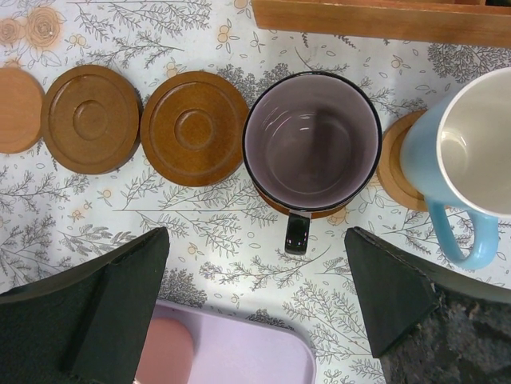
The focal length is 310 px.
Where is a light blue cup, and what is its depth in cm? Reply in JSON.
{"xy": [457, 147], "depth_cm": 27.0}
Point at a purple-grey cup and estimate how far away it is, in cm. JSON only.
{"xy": [313, 132], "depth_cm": 28.0}
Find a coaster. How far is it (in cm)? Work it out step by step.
Position in the image: (194, 116)
Opposite edges: (185, 184), (200, 72)
Span in the image = √((200 - 185)² + (184 - 72)²) = 113 px
True span ≈ 10.6 cm
Distance from the camera = focal length · true span / span in the image = 310 · 10.6 / 113 = 29.1 cm
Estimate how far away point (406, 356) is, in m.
0.089
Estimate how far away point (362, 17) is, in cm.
25.0
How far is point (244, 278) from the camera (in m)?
0.306
